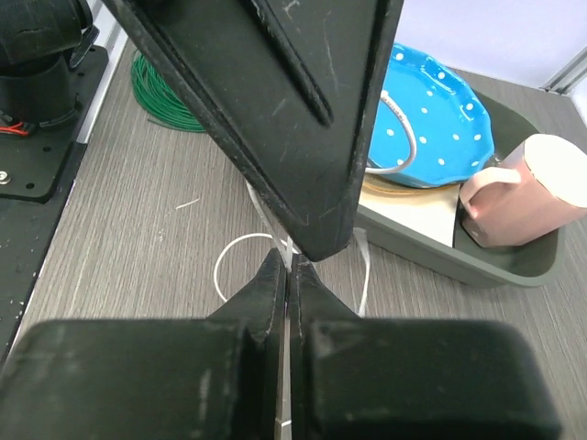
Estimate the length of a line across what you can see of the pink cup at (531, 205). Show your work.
Physical span ≈ 8.3 cm
Edge pixels: (508, 156), (545, 233)
Span in pixels = sqrt((545 - 508)^2 + (233 - 156)^2) = 85 px
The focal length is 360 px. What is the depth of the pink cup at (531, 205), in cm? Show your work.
Distance = focal length * physical span / span in pixels = 360 * 8.3 / 85 = 35.2 cm
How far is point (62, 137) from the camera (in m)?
0.324
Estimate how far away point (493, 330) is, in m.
0.035
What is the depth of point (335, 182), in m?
0.091
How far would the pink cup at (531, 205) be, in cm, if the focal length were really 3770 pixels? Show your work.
Distance = focal length * physical span / span in pixels = 3770 * 8.3 / 85 = 368.1 cm
